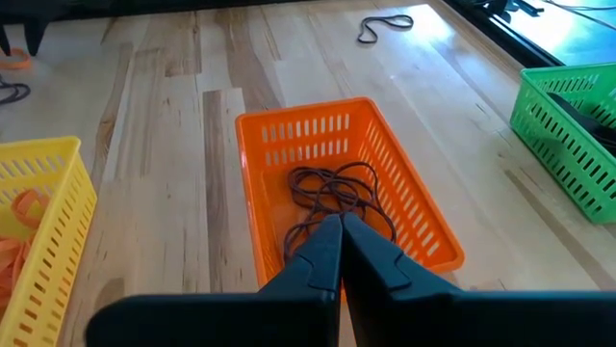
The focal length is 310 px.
Tell me the distance from the viewpoint to point [119, 98]. Answer: 13.5 inches
dist point [205, 274] to the orange basket at [339, 192]? Answer: 4.6 inches
The orange basket at [339, 192] is it farther from camera than point [173, 291]? Reply YES or NO. Answer: YES
Which object has the greater depth, point [100, 261] or point [556, 129]? Answer: Point [556, 129]
camera to point [218, 290] distance pls Answer: 8.4 inches
Please tell me the depth of point [205, 274] as seen from the camera. Answer: 8.7 inches
Compute the depth of point [5, 177] in camera coordinates. Answer: 8.9 inches
